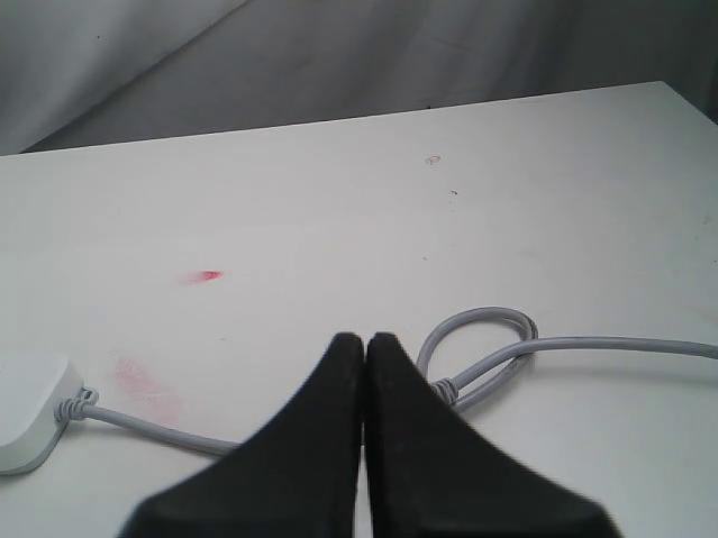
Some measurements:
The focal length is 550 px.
As for the point at (x=176, y=334) and the point at (x=142, y=470), the farther away is the point at (x=176, y=334).
The point at (x=218, y=75) is at a depth of 0.921 m.
Comparing the point at (x=134, y=494) and the point at (x=312, y=74), the more distant object is the point at (x=312, y=74).
Looking through the camera, the point at (x=646, y=119) is about 0.567 m away.
The distance from the camera to the point at (x=517, y=190) comes out to 0.493 m.
The distance of the point at (x=312, y=74) from the point at (x=517, y=190) is about 0.553 m.
